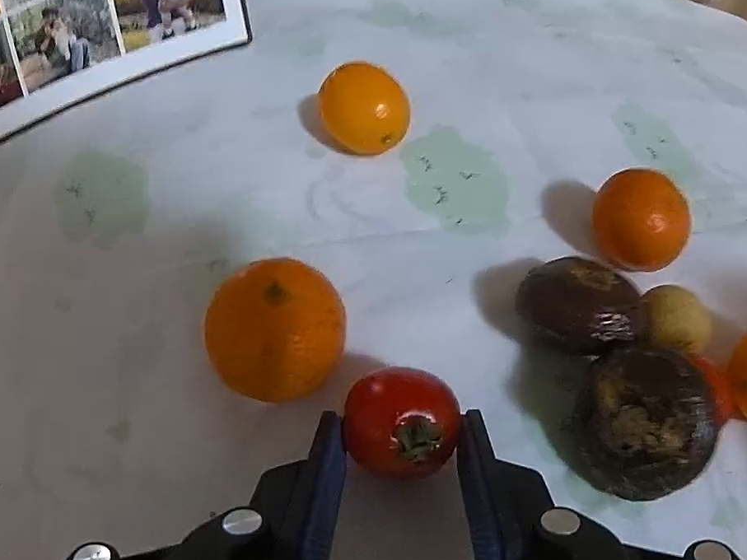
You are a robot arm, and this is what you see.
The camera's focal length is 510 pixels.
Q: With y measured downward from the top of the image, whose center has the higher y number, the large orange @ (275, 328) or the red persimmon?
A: the red persimmon
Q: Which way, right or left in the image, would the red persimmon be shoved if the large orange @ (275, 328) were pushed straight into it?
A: right
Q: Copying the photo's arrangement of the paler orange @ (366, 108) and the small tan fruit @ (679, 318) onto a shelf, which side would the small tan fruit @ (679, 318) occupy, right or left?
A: right
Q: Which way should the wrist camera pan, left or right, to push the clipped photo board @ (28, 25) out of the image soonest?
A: right
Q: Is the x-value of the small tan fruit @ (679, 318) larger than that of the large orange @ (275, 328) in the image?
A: yes
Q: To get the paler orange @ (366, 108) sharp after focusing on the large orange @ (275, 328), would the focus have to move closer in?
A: no
